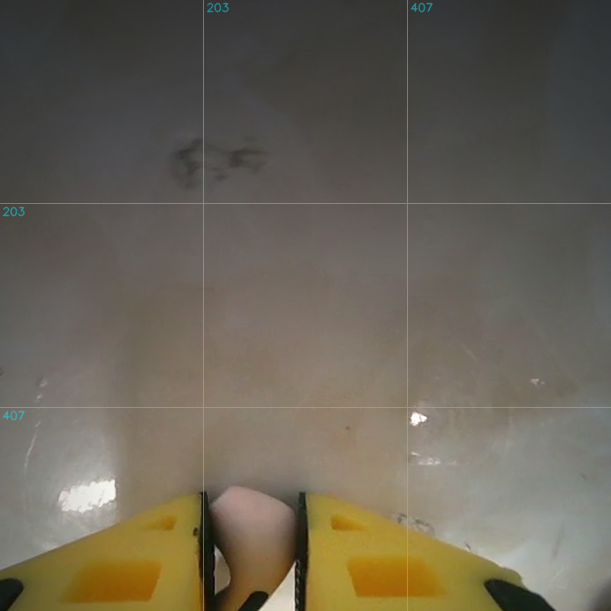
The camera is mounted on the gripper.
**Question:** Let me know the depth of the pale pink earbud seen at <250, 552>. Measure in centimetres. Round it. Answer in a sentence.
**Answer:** I'd say 9 centimetres.

